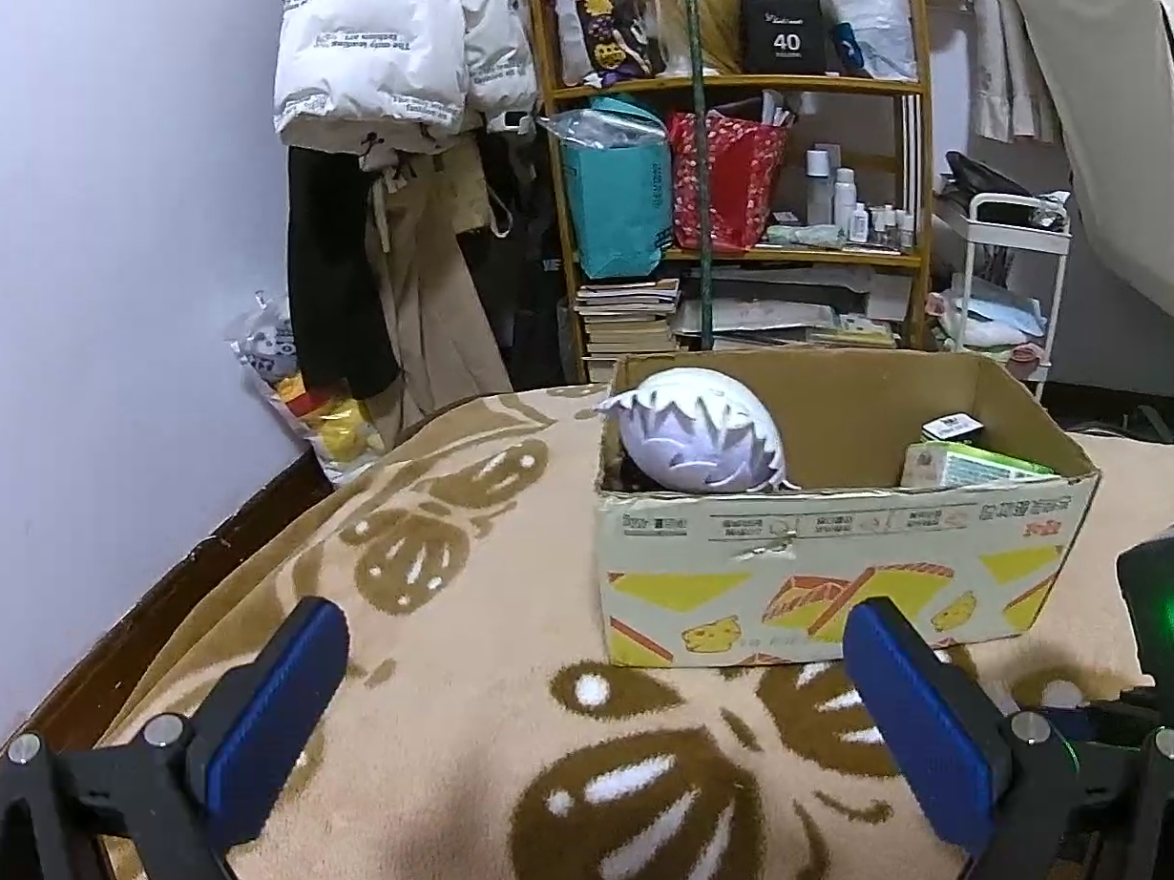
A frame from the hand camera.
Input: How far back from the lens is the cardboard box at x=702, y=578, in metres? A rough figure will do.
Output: 0.24
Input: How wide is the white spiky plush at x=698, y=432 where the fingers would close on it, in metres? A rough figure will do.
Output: 0.06
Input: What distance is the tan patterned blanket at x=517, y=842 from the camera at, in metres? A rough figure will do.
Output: 0.21
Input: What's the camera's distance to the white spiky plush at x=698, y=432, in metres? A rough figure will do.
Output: 0.20
